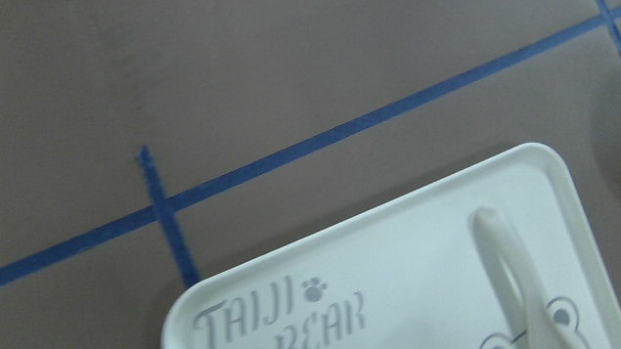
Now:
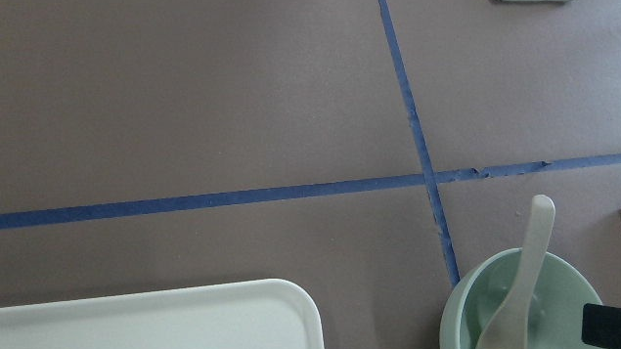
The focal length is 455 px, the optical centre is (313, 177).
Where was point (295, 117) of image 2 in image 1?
out of view
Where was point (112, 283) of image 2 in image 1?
[394, 183]
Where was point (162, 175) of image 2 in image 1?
[395, 77]
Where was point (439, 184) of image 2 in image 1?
[616, 20]
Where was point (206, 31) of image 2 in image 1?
out of view
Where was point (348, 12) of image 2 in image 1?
out of view
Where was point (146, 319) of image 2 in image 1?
[431, 205]
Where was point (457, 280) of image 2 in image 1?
out of view
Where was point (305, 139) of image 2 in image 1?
[496, 8]
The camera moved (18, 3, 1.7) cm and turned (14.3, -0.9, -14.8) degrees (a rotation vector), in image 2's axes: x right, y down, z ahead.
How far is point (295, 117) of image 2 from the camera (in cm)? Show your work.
In image 1: out of view, so can't triangulate
Estimated depth ≈ 36.9 cm
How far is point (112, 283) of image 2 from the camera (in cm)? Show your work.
In image 1: (394, 183)
Lens distortion: small
With the camera's turn undone = (394, 183) rotated by (-14.3, 0.9, 14.8) degrees = (385, 321)
Parallax in x = 385 - 112 = 273 px
Pixels from centre = 385 - 313 = 72 px
Depth = (focal length * move right - pixels from centre * move ahead) / parallax = (455 * 18 - 72 * 1.7) / 273 = (8190 - 122.4) / 273 = 8067.6 / 273 = 29.6 cm
